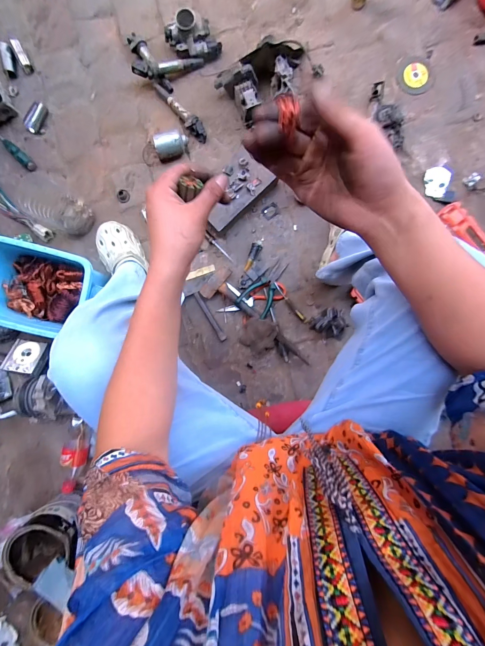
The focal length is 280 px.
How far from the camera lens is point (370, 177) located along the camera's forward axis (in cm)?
22.5

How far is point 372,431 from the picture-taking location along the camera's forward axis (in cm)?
39.8

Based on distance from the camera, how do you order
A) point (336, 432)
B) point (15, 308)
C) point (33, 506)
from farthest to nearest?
point (33, 506) > point (15, 308) > point (336, 432)

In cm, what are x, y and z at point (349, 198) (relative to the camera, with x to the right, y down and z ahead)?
(9.6, -11.2, 25.2)

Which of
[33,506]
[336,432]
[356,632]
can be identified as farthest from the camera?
[33,506]

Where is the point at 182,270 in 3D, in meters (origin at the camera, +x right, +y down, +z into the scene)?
(-0.063, -0.055, 0.293)

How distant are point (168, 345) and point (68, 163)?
76.3cm

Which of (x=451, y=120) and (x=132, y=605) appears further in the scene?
(x=451, y=120)

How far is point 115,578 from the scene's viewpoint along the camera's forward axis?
192mm

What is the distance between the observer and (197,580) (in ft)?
0.665

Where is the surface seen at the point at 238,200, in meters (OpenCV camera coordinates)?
(-0.009, -0.317, 0.723)

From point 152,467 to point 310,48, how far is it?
1.044m

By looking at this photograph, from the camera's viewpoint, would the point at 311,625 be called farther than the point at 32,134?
No

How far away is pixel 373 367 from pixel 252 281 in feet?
1.482

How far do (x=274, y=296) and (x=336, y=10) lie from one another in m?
0.784

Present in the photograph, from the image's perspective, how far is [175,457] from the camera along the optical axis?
14.51 inches

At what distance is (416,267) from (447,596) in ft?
0.807

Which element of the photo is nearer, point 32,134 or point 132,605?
point 132,605

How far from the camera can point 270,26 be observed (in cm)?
76.5

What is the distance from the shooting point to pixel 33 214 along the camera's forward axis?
2.237 feet

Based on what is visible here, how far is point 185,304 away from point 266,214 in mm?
336

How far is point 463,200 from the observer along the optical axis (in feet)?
2.554

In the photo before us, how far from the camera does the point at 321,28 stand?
0.757 meters
